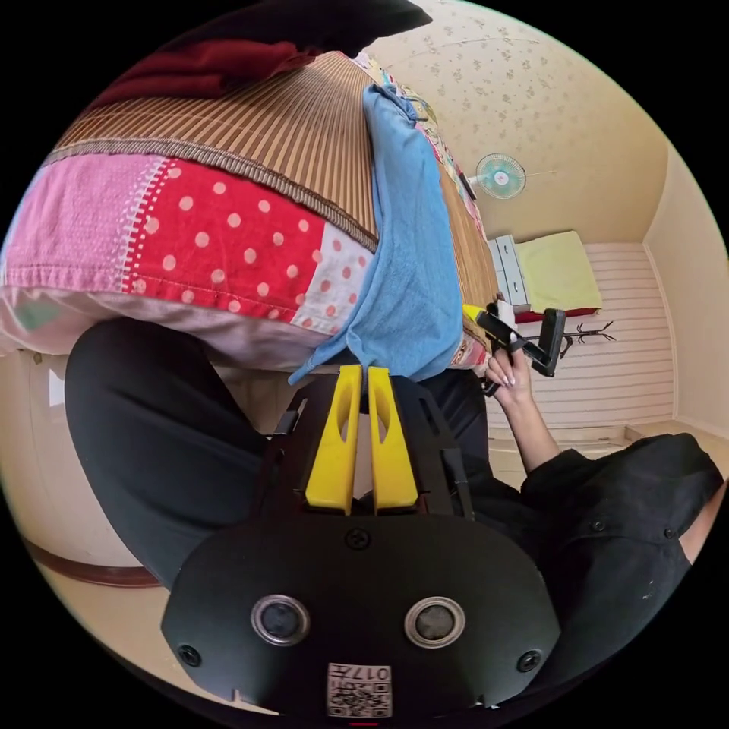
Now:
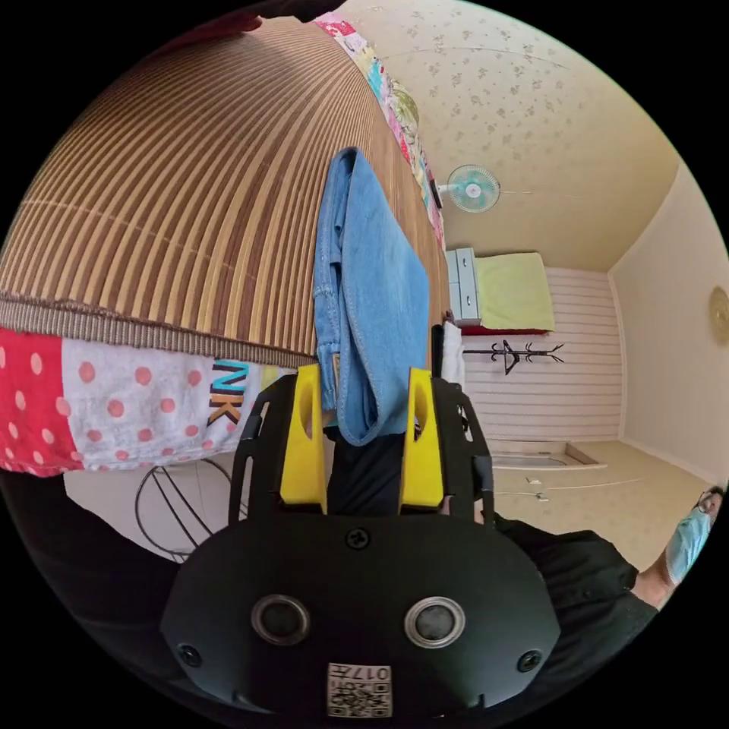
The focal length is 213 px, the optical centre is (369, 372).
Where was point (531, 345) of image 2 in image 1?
[582, 325]
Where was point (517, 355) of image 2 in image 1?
[570, 337]
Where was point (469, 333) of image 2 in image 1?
[521, 321]
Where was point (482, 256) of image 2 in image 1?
[522, 241]
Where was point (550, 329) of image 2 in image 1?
[598, 306]
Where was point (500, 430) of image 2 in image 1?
[560, 419]
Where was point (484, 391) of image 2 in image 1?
[542, 379]
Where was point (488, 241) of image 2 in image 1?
[525, 225]
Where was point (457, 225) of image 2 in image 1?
[493, 213]
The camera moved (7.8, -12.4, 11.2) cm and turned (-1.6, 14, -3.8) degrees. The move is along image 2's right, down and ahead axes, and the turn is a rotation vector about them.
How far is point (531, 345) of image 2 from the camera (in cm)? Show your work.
Match in image 1: (582, 325)
Lens distortion: too large to triangulate
Depth ≈ 239.6 cm
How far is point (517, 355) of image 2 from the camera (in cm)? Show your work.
Match in image 1: (570, 337)
Lens distortion: too large to triangulate
Depth ≈ 242.5 cm
